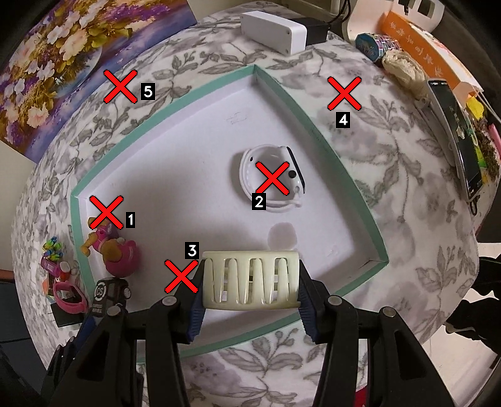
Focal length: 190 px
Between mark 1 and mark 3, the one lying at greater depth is mark 1.
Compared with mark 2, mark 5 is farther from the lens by 69 mm.
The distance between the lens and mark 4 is 170 mm.
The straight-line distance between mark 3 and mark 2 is 121 mm.
